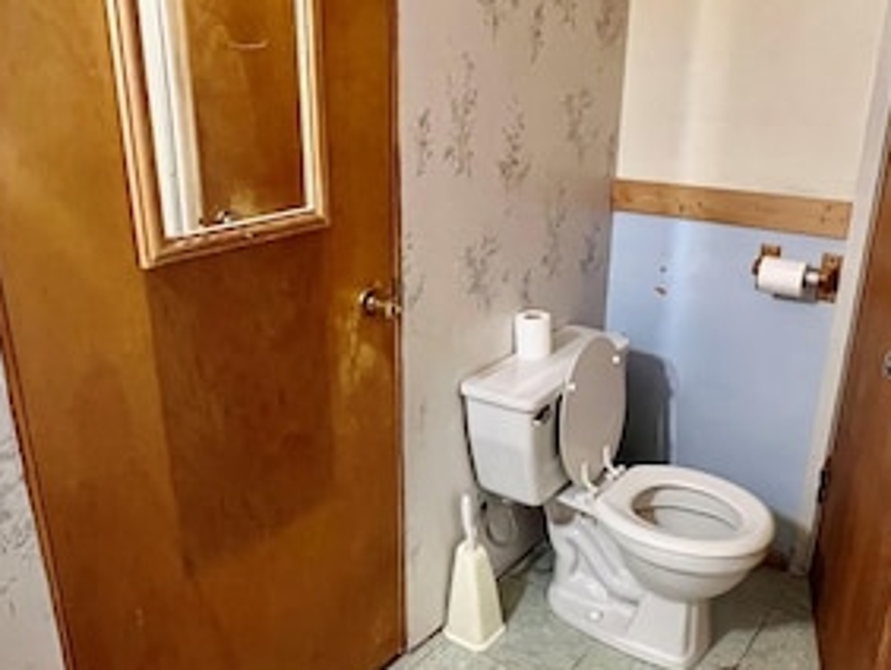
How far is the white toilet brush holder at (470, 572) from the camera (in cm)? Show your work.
Opposite edges: (472, 493), (453, 643)
Real span ~ 35.4 cm
Span in the image = sqrt((472 - 453)**2 + (643 - 493)**2) = 151 px
Focal length ~ 810 px
Distance = focal length * real span / span in the image = 810 * 35.4 / 151 = 189.9 cm
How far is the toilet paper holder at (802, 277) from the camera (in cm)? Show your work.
Opposite edges: (751, 267), (840, 280)
Real span ~ 21.0 cm
Span in the image = sqrt((840 - 751)**2 + (280 - 267)**2) = 90 px
Distance = focal length * real span / span in the image = 810 * 21.0 / 90 = 189.0 cm
